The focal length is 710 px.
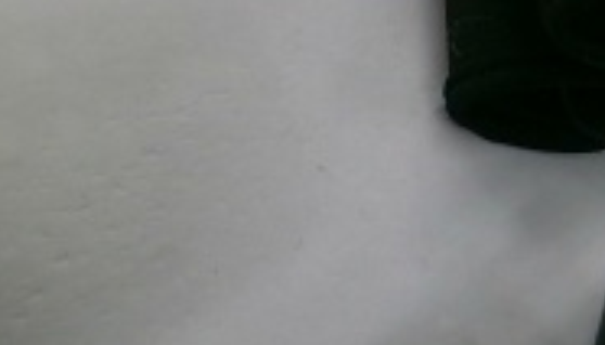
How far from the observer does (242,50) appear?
0.404ft

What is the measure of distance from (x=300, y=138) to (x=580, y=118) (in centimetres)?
4.5

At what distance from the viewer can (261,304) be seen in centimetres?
10.0

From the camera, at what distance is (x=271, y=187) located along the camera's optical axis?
0.362 feet

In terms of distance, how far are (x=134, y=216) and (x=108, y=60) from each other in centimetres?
3.0

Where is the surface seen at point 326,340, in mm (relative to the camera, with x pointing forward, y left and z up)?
(99, -3, -24)

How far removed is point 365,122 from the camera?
0.120 metres

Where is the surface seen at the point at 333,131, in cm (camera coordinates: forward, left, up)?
(11.8, -0.5, 0.6)

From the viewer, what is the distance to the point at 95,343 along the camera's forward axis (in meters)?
0.093

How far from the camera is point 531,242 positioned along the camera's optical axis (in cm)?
11.3

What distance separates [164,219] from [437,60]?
0.185ft

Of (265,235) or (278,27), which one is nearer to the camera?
(265,235)

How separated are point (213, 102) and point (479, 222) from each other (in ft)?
0.152

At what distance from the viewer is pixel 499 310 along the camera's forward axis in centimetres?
10.6

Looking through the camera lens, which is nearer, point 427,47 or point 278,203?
point 278,203

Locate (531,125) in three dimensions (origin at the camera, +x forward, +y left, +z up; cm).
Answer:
(12.2, -3.7, 0.7)

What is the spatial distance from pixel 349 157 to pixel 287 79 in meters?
0.018

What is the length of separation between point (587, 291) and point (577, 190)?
0.018 meters

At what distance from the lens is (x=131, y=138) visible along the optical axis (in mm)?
111

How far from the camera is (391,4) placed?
0.439 ft
